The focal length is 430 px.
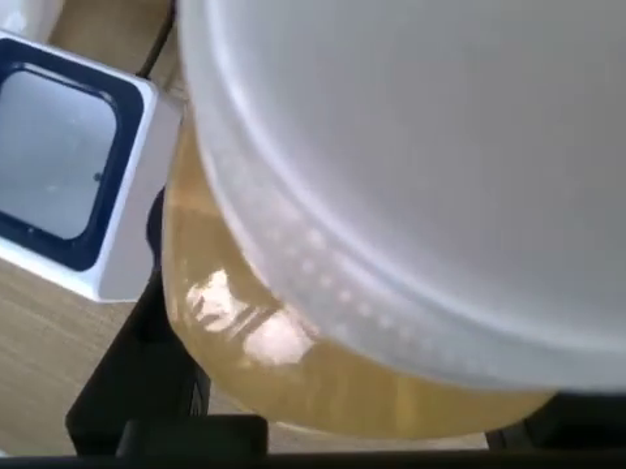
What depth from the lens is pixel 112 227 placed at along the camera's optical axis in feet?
0.619

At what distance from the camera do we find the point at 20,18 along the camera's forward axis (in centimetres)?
21.5

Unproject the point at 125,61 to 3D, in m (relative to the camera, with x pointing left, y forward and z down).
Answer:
(0.112, 0.248, -0.103)

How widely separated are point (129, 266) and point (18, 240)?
0.164 ft

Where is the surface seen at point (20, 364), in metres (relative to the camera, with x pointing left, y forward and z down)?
(0.170, 0.238, 0.075)

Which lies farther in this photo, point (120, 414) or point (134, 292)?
point (134, 292)

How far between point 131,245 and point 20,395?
0.409 ft

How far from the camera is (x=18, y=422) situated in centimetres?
23.6

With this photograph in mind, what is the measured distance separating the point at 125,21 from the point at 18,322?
191mm

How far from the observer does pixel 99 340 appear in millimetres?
235

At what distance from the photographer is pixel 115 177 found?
18.3cm

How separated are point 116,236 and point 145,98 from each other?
6.3 centimetres

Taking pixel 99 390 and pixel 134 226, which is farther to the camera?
pixel 134 226

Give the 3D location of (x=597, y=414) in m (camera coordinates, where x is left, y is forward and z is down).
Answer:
(-0.046, 0.071, 0.029)

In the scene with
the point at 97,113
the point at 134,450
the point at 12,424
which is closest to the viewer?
the point at 134,450

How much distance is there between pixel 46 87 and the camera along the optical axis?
18.2 cm

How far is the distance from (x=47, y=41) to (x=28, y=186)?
11.9 centimetres

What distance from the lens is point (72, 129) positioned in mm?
180

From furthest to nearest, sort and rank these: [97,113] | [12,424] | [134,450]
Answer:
[12,424]
[97,113]
[134,450]

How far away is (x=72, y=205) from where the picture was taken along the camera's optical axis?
181 millimetres

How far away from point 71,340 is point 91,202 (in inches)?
3.98

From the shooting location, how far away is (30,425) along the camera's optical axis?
235 millimetres

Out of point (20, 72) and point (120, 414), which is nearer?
point (120, 414)
